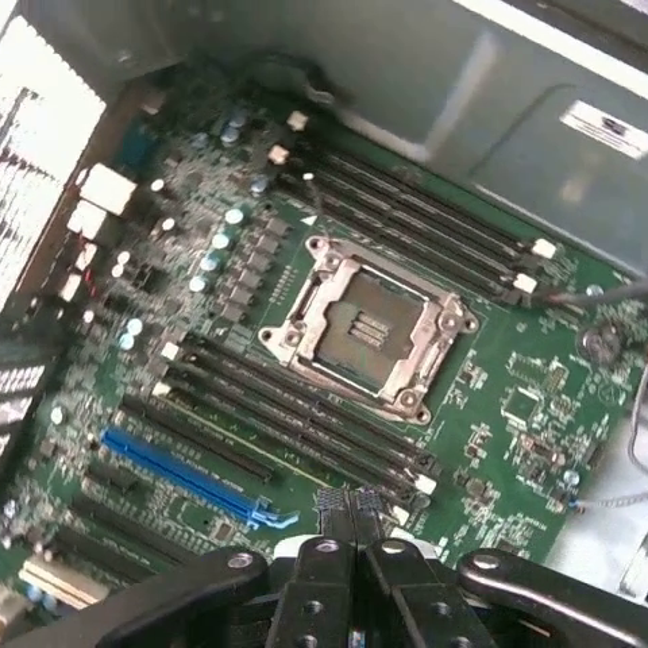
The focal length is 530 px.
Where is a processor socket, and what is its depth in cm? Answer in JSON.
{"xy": [369, 330], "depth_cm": 28.7}
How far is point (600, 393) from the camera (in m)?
0.287
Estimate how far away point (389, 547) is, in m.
0.107
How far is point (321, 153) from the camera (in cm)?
28.8
